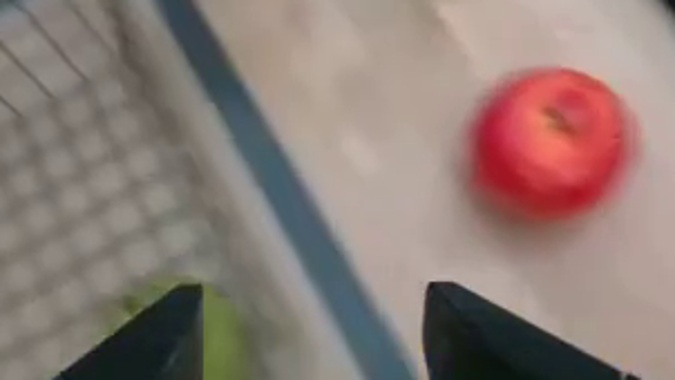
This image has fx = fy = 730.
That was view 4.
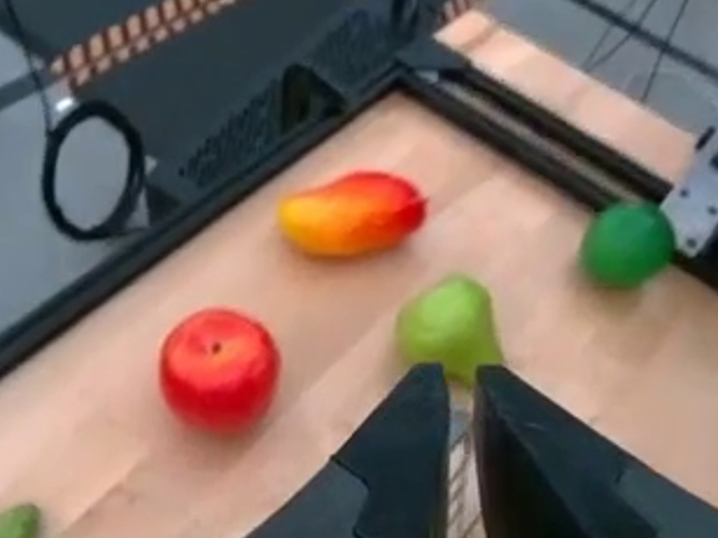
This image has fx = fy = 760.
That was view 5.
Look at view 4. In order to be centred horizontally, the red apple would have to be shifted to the left.
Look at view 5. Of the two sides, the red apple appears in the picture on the left.
